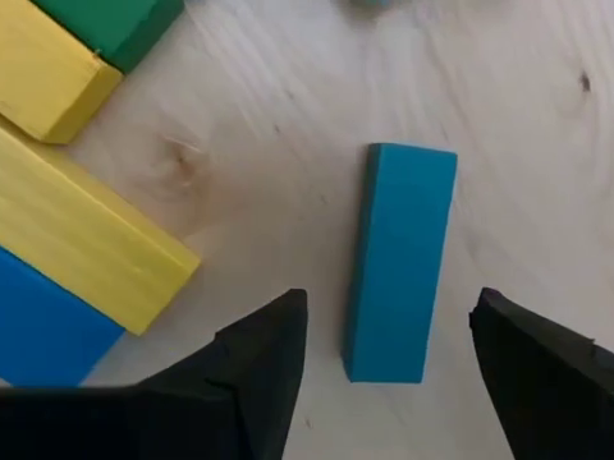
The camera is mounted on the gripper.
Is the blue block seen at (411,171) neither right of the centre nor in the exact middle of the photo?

No.

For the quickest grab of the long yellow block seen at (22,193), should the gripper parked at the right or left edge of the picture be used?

Left.

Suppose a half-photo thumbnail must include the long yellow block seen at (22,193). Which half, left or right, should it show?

Left.

